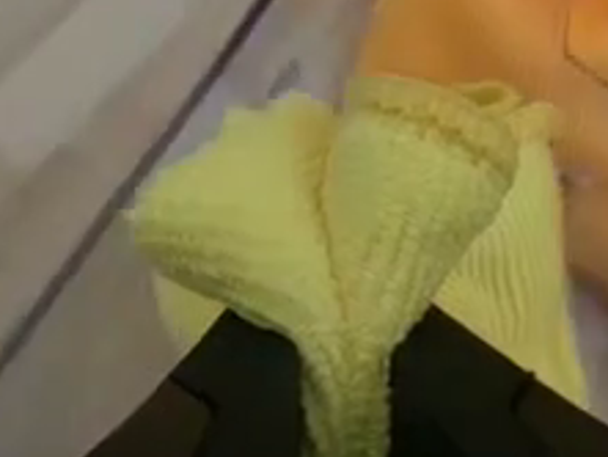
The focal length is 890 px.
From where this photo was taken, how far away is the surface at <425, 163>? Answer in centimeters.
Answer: about 9.9 centimeters
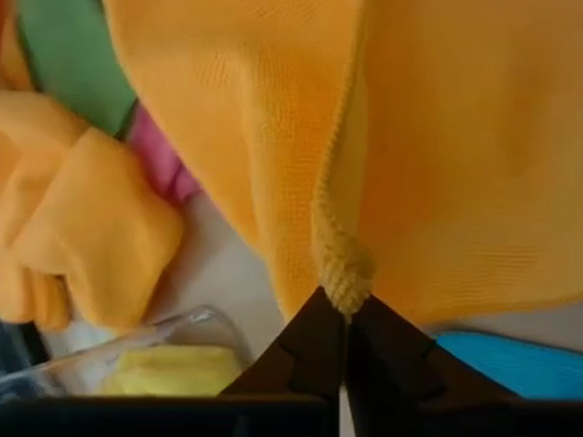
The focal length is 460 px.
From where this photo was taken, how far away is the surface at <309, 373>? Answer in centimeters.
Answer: about 6.4 centimeters
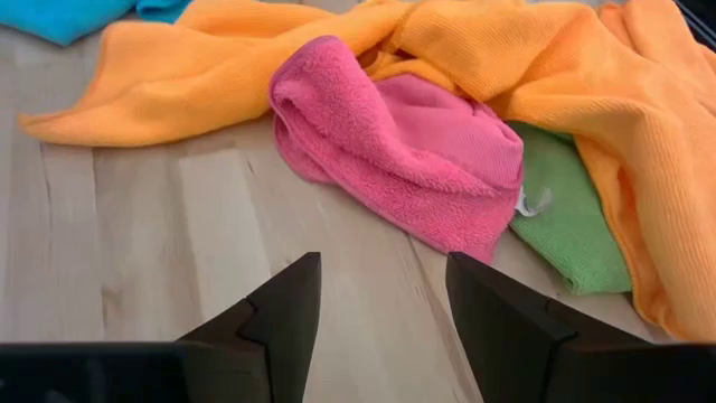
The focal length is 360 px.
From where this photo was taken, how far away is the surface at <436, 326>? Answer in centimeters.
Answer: about 21.5 centimeters
